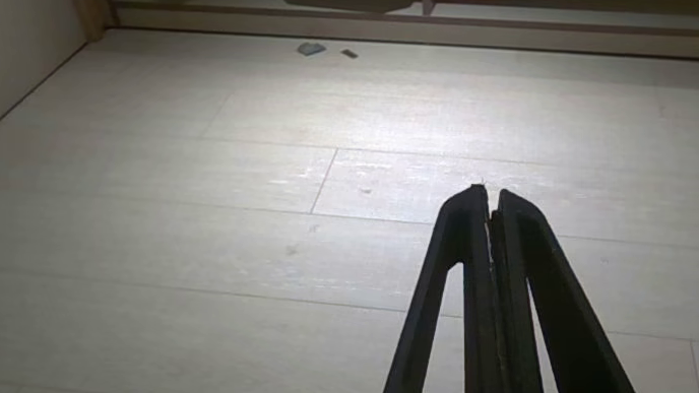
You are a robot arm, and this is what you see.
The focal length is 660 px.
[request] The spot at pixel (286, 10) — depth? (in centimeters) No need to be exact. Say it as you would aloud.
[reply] One hundred sixty-five centimetres.
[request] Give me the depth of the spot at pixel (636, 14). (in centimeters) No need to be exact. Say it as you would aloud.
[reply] One hundred fifty-one centimetres.
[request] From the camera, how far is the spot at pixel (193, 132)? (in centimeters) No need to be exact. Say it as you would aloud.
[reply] One hundred forty centimetres.
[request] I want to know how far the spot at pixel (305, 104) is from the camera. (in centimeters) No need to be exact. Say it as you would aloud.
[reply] One hundred forty-five centimetres.
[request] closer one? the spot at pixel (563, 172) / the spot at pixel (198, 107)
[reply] The spot at pixel (563, 172).
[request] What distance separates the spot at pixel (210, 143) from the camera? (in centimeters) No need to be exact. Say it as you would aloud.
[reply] One hundred thirty-six centimetres.
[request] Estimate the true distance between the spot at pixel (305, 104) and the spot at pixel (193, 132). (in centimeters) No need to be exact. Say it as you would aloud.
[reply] Twenty-four centimetres.
